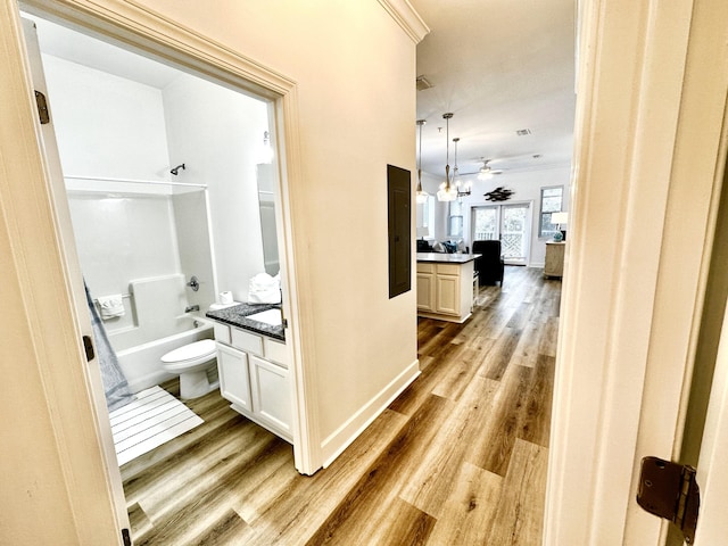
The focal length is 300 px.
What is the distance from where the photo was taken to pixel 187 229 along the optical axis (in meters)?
3.37

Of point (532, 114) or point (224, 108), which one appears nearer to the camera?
point (224, 108)

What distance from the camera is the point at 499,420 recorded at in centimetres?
216

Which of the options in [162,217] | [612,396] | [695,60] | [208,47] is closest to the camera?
[695,60]

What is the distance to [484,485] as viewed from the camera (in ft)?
5.39

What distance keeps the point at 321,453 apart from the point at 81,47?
3.74 m

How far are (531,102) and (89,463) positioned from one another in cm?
507

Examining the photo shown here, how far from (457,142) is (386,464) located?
18.2 ft

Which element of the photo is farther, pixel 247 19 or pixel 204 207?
pixel 204 207

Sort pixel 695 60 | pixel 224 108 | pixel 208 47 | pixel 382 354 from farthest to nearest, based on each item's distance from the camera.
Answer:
pixel 224 108 > pixel 382 354 > pixel 208 47 > pixel 695 60

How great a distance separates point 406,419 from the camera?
2205 mm

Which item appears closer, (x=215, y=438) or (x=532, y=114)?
(x=215, y=438)

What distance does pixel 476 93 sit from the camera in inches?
139

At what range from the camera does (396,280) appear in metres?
2.42

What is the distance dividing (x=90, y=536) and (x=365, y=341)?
4.87ft

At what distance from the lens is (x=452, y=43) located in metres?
2.54

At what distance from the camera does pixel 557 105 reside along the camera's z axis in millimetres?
3930

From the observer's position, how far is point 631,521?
426 mm

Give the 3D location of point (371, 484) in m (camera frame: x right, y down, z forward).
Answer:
(0.04, 1.18, 1.66)

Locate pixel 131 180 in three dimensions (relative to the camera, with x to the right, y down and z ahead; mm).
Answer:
(-2351, -937, 2988)

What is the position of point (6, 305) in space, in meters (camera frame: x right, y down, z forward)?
(-0.91, 0.08, 0.75)

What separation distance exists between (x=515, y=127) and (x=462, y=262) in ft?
8.65

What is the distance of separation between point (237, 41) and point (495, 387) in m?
2.90
